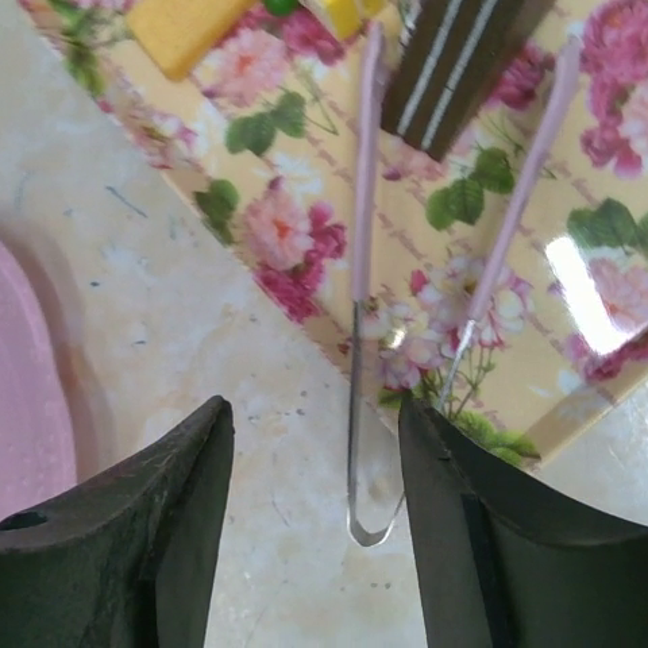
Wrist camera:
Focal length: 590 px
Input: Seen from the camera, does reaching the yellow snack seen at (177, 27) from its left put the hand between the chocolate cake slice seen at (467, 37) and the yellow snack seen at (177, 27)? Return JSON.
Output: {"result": "no"}
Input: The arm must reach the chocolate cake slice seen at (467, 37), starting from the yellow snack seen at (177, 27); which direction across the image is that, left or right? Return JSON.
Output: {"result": "right"}
